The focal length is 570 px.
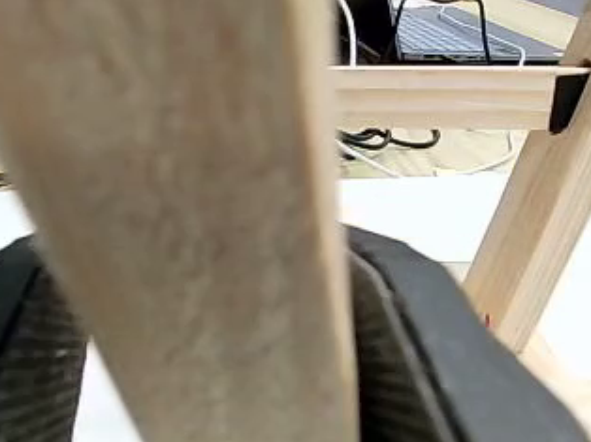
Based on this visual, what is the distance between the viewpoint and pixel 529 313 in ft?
0.782

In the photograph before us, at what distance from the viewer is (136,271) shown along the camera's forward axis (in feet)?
0.172

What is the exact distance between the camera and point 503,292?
236 millimetres

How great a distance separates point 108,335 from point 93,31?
0.031 meters

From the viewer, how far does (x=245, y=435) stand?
6.3cm

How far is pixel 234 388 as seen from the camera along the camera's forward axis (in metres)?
0.060

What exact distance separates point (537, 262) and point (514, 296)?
0.051 feet

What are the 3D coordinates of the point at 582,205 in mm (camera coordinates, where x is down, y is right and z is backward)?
(-5, 100, -220)

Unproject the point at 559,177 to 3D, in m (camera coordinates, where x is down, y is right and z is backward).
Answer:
(-0.015, 0.091, -0.216)

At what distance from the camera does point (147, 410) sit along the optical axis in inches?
2.38

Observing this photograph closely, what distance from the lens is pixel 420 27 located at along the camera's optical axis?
0.870 metres

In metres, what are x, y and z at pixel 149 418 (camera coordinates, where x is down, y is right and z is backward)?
(0.022, -0.016, -0.061)

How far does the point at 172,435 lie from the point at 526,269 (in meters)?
0.193

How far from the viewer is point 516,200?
23.7 cm

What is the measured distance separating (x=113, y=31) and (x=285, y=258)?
1.01 inches

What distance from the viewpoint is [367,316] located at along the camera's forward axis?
0.070m
